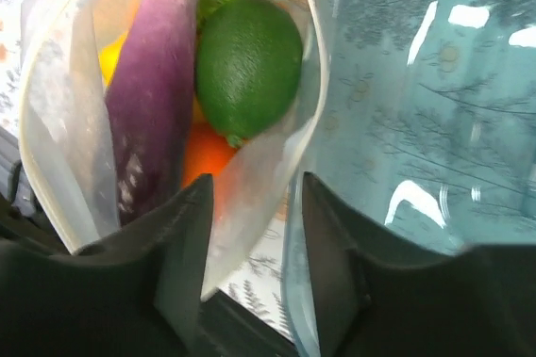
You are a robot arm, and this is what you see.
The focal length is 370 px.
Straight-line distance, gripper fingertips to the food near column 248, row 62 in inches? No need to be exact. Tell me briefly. 3 inches away.
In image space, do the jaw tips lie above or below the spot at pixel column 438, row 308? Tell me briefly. In the photo, the jaw tips are above the spot at pixel column 438, row 308.
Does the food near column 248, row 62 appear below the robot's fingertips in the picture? No.
